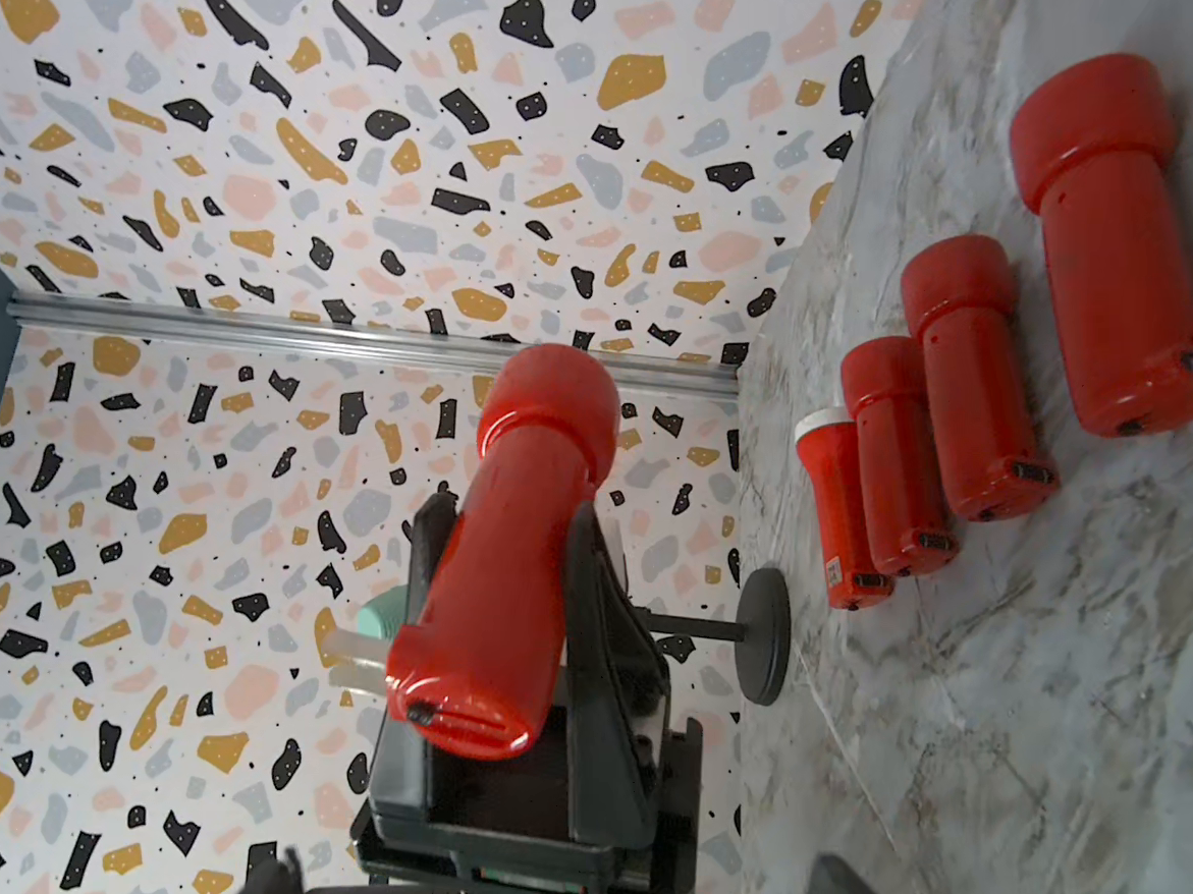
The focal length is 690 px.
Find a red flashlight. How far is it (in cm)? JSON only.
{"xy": [1152, 375], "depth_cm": 20.9}
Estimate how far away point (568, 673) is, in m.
0.171
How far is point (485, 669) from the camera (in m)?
0.152
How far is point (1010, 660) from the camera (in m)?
0.300
